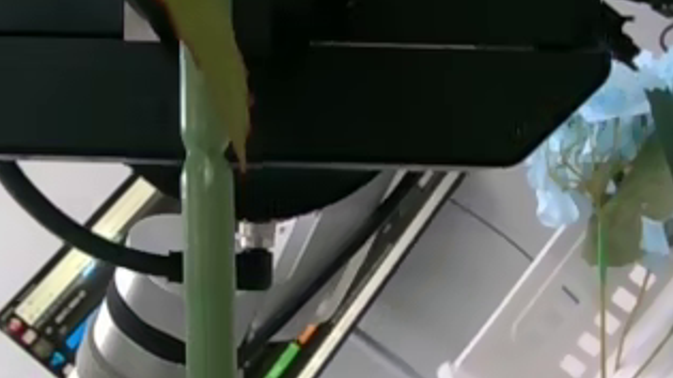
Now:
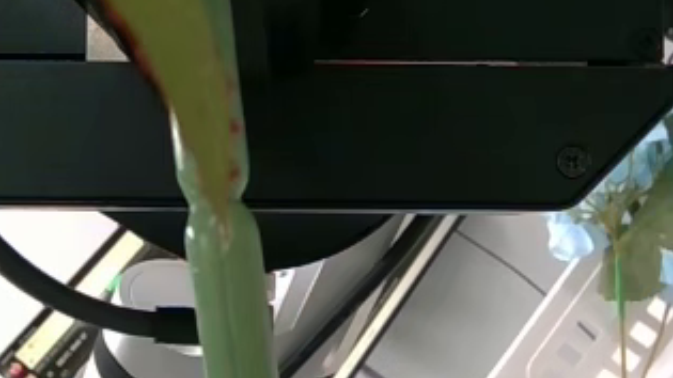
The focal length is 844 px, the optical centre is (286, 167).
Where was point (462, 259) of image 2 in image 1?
[456, 227]
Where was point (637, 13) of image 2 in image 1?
[587, 9]
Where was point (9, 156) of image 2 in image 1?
[74, 115]
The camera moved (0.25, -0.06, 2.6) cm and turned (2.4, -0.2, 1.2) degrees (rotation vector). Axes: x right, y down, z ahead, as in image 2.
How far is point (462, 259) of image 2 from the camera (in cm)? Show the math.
Match in image 1: (456, 227)
Lens distortion: small
Without the rotation = (456, 227) rotated by (-2.4, 0.2, -1.2) degrees = (461, 259)
Shift in x = 461 - 462 = -1 px, too small to triangulate
Depth ~ 232.2 cm
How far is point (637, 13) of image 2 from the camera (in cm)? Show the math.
Match in image 1: (587, 9)
Lens distortion: small
Without the rotation = (587, 9) rotated by (-2.4, 0.2, -1.2) degrees = (585, 39)
Shift in x = 585 - 637 = -52 px
Pixels from centre = 585 - 286 = 299 px
Depth = (focal length * move right - pixels from centre * move ahead) / shift = (844 * 0.25 - 299 * 2.6) / (-52) = (211 - 777.4) / (-52) = -566.4 / (-52) = 10.9 cm
